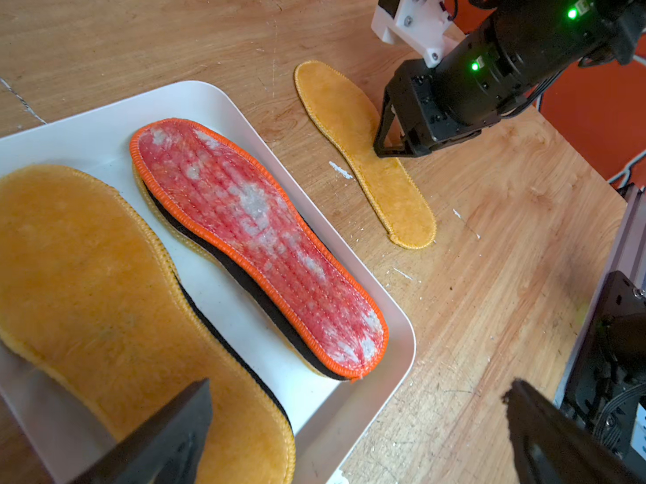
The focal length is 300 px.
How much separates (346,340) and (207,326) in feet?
0.300

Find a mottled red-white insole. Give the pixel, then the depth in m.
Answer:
(256,245), 0.219 m

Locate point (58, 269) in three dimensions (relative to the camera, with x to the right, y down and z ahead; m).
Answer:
(-0.145, 0.013, 0.182)

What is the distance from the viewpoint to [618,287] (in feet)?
1.093

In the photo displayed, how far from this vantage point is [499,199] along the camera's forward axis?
0.342 m

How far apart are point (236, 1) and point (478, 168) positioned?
0.345 m

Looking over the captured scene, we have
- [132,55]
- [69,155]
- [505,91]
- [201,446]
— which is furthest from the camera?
[132,55]

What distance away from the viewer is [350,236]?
10.79 inches

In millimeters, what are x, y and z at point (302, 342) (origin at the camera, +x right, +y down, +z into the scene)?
(-13, 64, 211)

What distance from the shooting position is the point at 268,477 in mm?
170

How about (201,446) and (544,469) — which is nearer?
(544,469)

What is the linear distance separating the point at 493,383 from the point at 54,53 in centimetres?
46.3

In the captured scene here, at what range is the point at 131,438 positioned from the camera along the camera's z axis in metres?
0.077

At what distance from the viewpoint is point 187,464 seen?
0.301 feet

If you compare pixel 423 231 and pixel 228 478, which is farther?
pixel 423 231

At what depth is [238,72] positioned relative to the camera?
0.308 m

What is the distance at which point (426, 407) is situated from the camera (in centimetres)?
23.8

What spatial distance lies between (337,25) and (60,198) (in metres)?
0.351

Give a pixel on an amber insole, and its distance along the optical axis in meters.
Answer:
(78, 281), 0.181 meters
